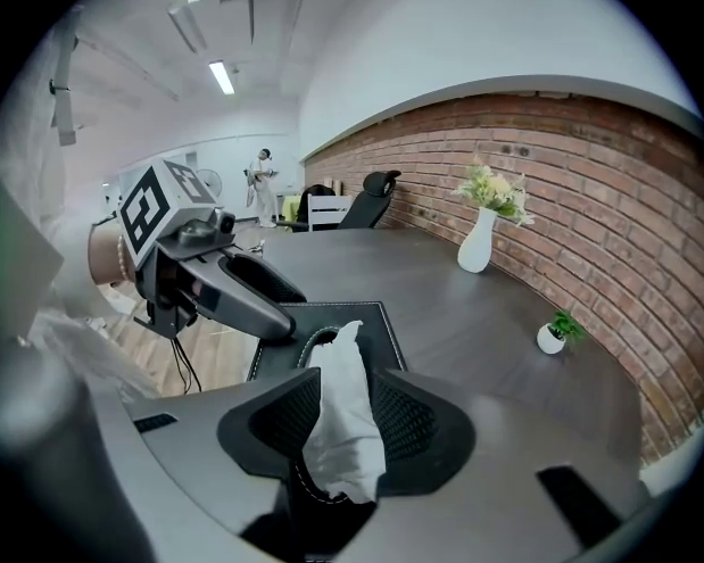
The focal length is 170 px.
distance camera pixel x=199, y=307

99 mm

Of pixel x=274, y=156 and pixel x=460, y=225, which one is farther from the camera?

pixel x=274, y=156

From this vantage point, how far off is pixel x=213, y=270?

105 mm

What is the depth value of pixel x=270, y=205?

3350 mm

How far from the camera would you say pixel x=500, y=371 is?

212 mm

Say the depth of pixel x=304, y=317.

170 mm

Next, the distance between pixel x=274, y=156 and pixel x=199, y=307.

4595 mm

